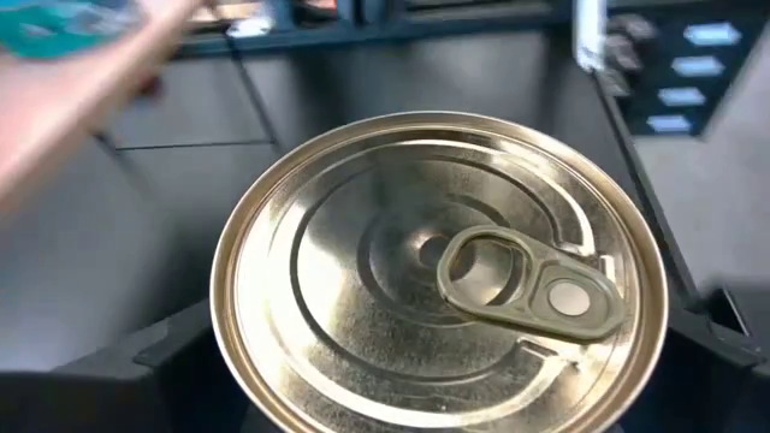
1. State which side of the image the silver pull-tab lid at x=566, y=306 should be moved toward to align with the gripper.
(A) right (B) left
B
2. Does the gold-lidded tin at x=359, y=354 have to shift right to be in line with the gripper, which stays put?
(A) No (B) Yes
B
